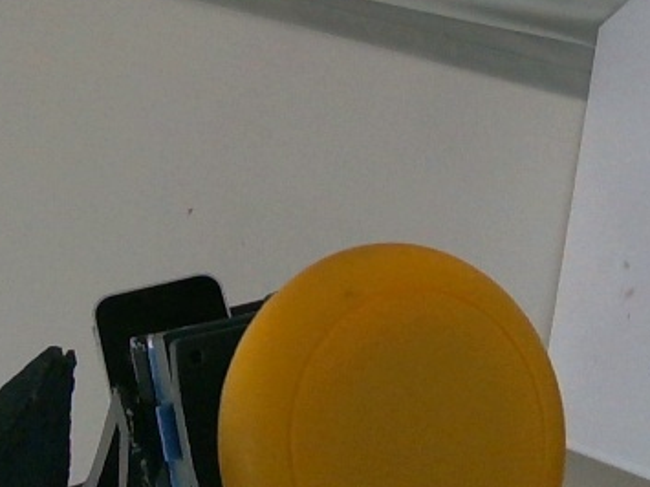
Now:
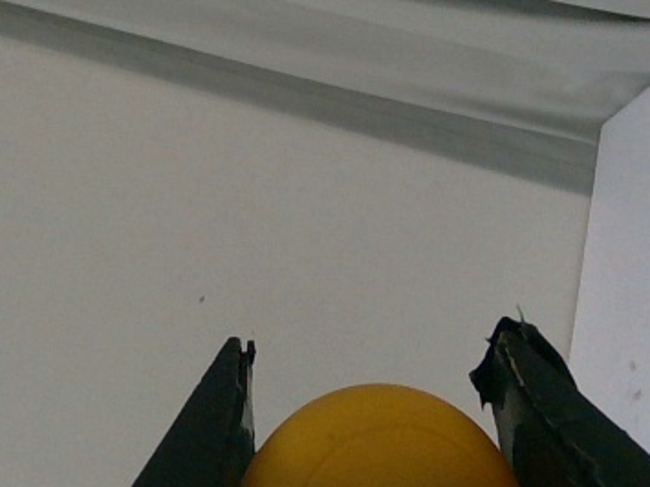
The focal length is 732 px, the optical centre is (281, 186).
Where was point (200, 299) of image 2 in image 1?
[190, 210]
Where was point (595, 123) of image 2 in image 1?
[593, 24]
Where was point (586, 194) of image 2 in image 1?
[582, 98]
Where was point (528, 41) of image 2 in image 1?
out of view
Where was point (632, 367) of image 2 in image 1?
[626, 266]
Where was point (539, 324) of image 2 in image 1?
[532, 230]
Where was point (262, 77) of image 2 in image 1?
out of view
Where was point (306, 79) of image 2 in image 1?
out of view
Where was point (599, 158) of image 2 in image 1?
[596, 60]
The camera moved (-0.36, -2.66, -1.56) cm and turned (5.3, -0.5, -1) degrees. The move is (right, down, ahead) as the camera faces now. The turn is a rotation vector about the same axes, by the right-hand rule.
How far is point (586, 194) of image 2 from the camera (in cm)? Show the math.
Match in image 1: (582, 98)
Lens distortion: small
Without the rotation = (582, 98) rotated by (-5.3, 0.5, 1) degrees = (588, 171)
Shift in y = 171 - 194 = -23 px
Pixels from centre = 171 - 186 = -15 px
Depth = (focal length * move down - pixels from centre * move ahead) / shift = (732 * (-2.66) - (-15) * (-1.56)) / (-23) = (-1947.12 - 23.4) / (-23) = -1970.52 / (-23) = 85.7 cm
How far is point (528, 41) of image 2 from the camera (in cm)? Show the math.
Match in image 1: out of view, so can't triangulate
Estimated depth ≈ 69.5 cm
